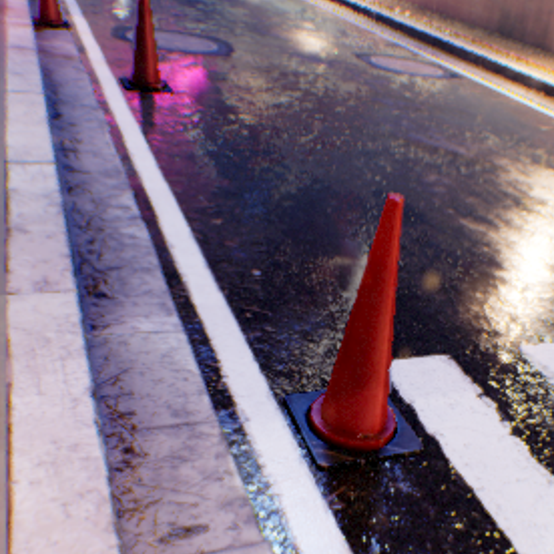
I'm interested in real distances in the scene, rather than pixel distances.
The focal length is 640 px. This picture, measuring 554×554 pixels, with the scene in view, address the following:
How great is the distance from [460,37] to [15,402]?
1183cm

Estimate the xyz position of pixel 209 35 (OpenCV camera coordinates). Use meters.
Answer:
(-0.80, -3.12, 9.44)

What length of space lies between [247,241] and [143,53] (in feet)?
10.3

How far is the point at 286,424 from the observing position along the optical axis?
2.22 metres

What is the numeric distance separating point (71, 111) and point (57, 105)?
16cm

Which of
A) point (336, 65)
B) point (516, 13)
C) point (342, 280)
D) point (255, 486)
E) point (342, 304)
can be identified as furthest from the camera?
point (516, 13)

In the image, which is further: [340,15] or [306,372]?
[340,15]

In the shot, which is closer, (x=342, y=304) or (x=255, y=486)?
(x=255, y=486)

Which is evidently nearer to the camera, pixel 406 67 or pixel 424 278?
pixel 424 278

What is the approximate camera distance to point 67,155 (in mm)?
4406

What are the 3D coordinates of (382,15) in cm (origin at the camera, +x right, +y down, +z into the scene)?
(216, -500, 1337)

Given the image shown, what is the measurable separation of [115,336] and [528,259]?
248 centimetres

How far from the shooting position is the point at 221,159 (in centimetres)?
478

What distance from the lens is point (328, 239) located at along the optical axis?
3728 mm

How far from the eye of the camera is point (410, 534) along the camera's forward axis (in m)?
1.79

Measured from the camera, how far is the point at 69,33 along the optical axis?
804 centimetres

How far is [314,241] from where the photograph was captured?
3.68m

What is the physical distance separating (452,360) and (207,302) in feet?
3.66

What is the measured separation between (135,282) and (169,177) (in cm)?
145

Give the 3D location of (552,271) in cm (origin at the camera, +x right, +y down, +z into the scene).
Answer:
(164, -3, 367)

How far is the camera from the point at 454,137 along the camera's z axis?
20.6 feet

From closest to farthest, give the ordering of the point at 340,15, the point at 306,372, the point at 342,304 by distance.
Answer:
the point at 306,372, the point at 342,304, the point at 340,15

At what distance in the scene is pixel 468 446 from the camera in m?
2.18
